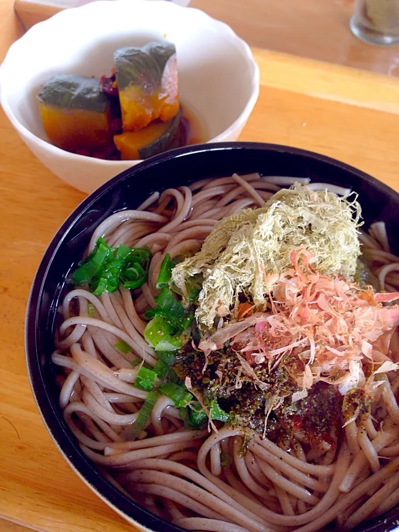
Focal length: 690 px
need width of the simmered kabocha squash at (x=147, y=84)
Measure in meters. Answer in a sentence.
The physical width of the simmered kabocha squash at (x=147, y=84) comes out to 0.030 m.

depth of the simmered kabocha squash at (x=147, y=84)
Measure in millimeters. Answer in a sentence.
The distance between the lens and the simmered kabocha squash at (x=147, y=84) is 343 mm.

